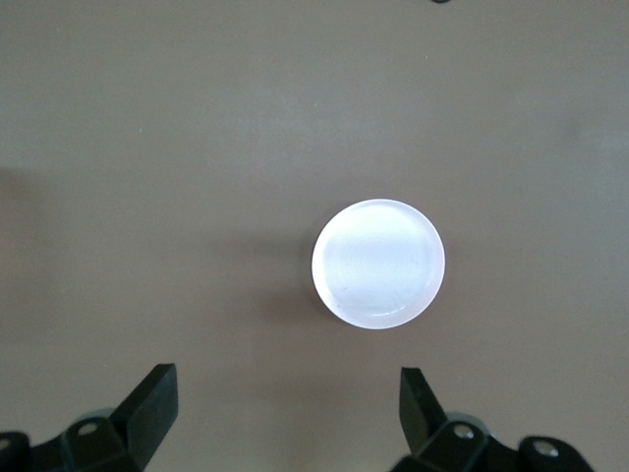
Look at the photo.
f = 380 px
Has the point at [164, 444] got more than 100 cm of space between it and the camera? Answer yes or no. No.
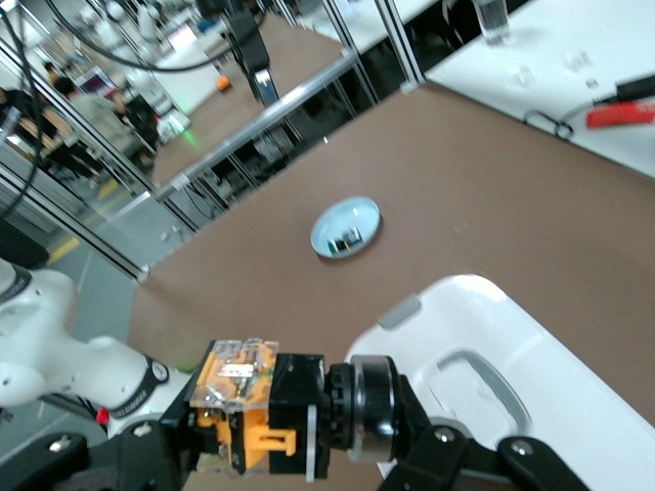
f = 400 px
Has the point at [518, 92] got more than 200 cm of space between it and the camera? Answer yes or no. No.
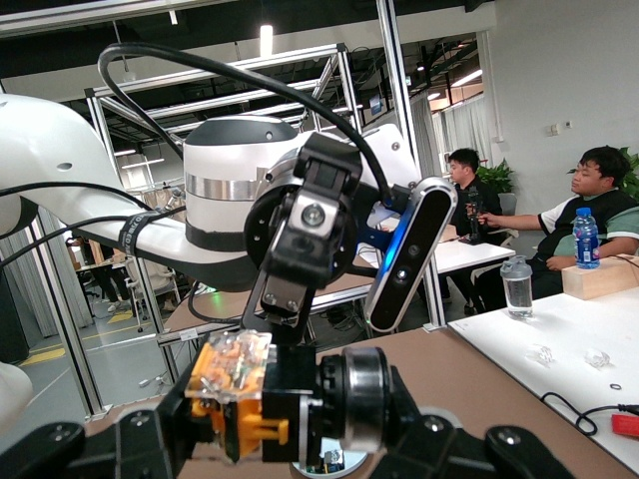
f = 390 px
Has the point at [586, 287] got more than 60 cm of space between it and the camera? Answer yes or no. Yes.
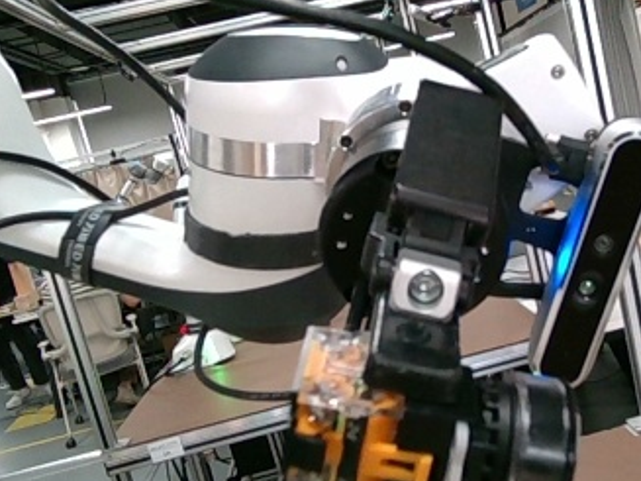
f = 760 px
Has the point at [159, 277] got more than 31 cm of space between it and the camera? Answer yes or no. Yes.
